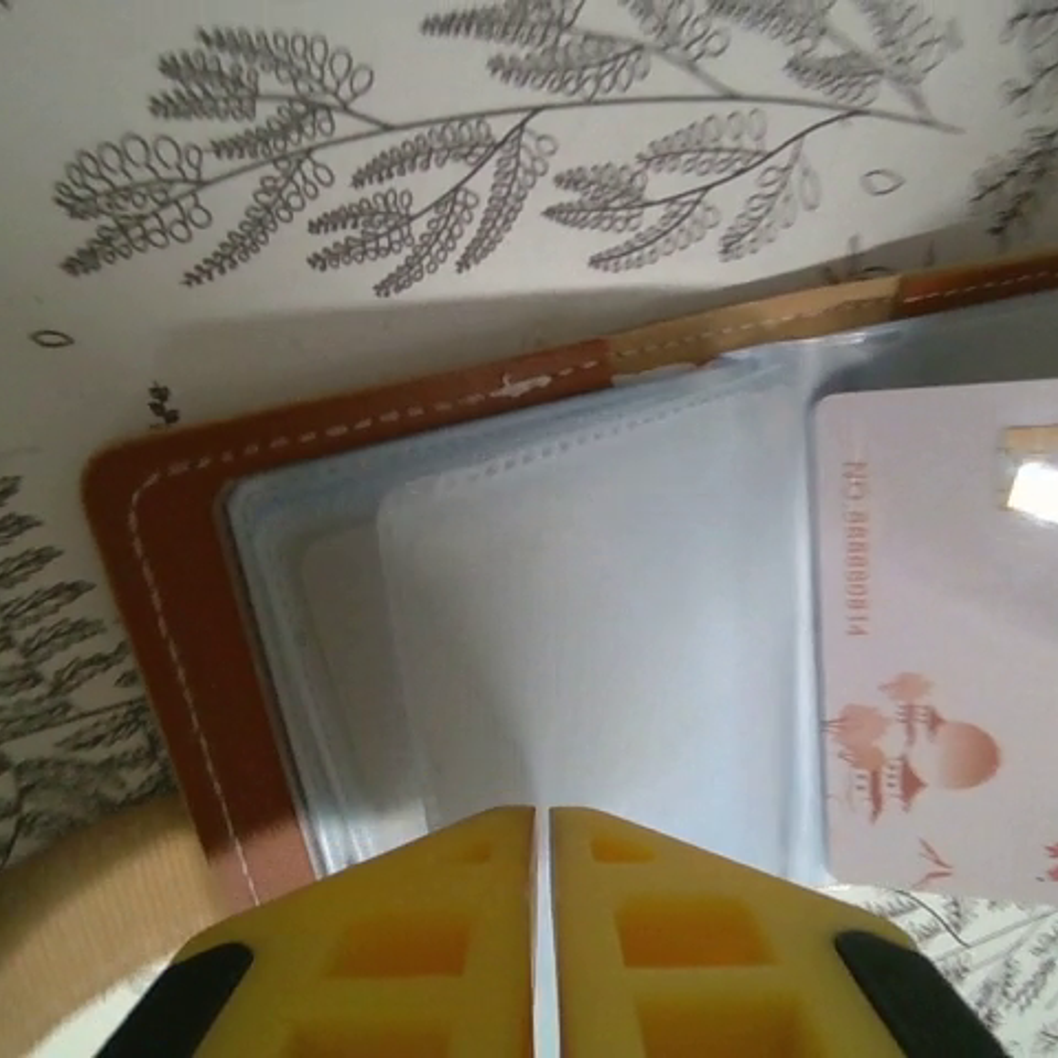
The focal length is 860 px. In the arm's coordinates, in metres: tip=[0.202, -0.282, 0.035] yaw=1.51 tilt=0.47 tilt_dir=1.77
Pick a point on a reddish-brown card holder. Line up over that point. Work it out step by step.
Reddish-brown card holder: pixel (168, 616)
Spot straight below the gripper: (487, 769)
Error right in the image ≈ -0.033 m
Error up in the image ≈ 0.026 m
Image right, in the arm's axes = (cos(yaw), sin(yaw)) = (cos(1.51), sin(1.51)) = (0.061, 0.998)
Image up, in the arm's axes = (-sin(yaw), cos(yaw)) = (-0.998, 0.061)
Move = error right × image right + error up × image up = -0.033 × (0.061, 0.998) + 0.026 × (-0.998, 0.061) = (-0.028, -0.031) m
Target = tip + move = (0.202, -0.282) + (-0.028, -0.031) = (0.174, -0.313) m
Length of the move = √((-0.028)² + (-0.031)²) = 0.042 m
Lined up before the move (within 0.02 m)? 0.042 ≥ 0.02, so no
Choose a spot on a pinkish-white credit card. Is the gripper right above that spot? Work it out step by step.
Pinkish-white credit card: pixel (1006, 662)
Spot straight below the gripper: (487, 769)
Error right in the image ≈ 0.070 m
Error up in the image ≈ 0.006 m
Image right, in the arm's axes = (cos(yaw), sin(yaw)) = (cos(1.51), sin(1.51)) = (0.061, 0.998)
Image up, in the arm's axes = (-sin(yaw), cos(yaw)) = (-0.998, 0.061)
Move = error right × image right + error up × image up = 0.070 × (0.061, 0.998) + 0.006 × (-0.998, 0.061) = (-0.002, 0.070) m
Target = tip + move = (0.202, -0.282) + (-0.002, 0.070) = (0.200, -0.212) m
Length of the move = √((-0.002)² + 0.070²) = 0.070 m
Lined up (within 0.02 m)? 0.070 ≥ 0.02, so no
